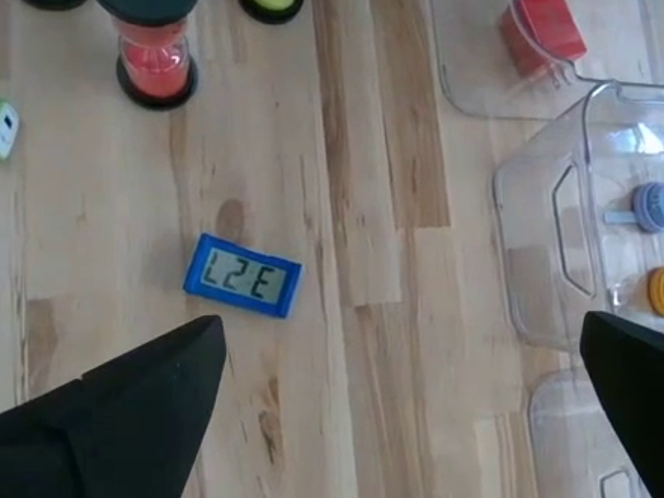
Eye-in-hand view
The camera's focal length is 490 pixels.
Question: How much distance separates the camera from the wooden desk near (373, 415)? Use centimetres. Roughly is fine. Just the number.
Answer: 32

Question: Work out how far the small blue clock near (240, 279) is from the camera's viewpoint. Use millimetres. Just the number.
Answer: 291

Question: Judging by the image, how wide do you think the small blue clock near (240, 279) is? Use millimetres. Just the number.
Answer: 34

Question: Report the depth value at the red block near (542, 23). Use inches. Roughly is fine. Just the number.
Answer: 15

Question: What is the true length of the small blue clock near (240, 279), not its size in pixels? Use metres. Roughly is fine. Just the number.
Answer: 0.06

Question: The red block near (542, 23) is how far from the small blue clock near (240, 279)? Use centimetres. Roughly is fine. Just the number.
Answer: 29

